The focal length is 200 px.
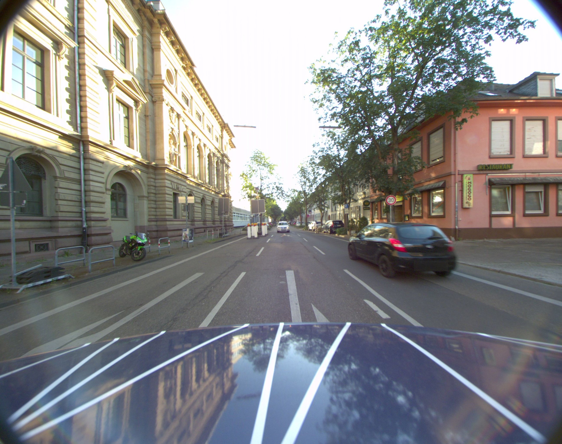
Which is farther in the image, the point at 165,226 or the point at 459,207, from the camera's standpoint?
the point at 165,226

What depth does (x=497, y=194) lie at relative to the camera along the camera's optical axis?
13.7 meters

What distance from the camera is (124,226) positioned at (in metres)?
12.9

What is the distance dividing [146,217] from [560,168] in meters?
26.8

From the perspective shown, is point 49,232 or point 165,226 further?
point 165,226

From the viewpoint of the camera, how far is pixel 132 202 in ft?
44.6

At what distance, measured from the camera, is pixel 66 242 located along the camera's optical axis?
9063mm

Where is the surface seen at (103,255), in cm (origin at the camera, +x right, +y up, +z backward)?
(-883, -156, -979)

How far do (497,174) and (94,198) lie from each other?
75.0ft

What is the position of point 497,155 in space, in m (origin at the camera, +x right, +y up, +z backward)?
(13.13, 4.22, -12.05)

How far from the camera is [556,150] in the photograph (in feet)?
39.4

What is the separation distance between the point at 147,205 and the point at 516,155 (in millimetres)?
24175

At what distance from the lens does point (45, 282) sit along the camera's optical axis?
5.04 metres

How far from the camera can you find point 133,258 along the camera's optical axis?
26.0 ft

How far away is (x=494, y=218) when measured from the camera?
12045 millimetres

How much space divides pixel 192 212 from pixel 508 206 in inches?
963

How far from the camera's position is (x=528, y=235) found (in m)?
12.0

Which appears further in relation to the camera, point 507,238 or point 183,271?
point 507,238

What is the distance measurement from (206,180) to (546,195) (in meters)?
28.0

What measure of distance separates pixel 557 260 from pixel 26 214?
2067cm

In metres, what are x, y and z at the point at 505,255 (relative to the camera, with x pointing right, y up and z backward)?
(9.35, -1.31, -8.25)

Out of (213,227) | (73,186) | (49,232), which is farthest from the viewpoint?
(213,227)

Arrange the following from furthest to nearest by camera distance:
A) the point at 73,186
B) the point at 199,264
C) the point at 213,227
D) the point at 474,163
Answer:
the point at 213,227
the point at 474,163
the point at 73,186
the point at 199,264
